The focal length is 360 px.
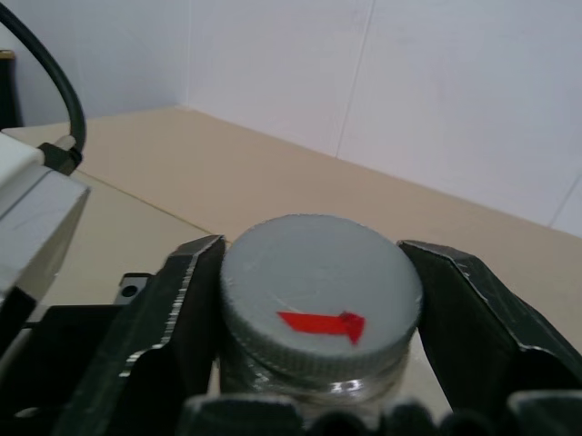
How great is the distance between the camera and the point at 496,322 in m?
0.06

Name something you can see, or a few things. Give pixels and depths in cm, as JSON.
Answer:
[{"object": "round grey screw lid", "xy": [317, 281], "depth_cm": 7.7}]

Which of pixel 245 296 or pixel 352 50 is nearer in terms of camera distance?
pixel 245 296

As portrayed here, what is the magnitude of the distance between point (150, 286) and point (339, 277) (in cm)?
3.9

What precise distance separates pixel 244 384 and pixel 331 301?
25 mm

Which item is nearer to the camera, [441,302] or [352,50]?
[441,302]

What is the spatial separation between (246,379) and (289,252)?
2.9cm

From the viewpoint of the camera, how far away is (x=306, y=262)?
0.268 ft

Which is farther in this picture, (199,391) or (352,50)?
(352,50)

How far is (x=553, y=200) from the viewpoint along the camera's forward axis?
2.040 ft

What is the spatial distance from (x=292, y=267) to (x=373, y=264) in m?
0.02

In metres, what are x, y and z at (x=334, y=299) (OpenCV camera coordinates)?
(0.010, 0.017, 0.073)

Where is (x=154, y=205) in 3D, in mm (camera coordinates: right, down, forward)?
(-162, -13, 444)

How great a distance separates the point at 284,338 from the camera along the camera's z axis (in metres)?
0.06

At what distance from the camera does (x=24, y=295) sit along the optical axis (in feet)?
0.27

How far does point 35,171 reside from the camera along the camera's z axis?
0.09 meters

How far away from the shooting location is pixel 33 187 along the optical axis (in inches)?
3.43

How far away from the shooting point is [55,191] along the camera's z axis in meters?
0.09
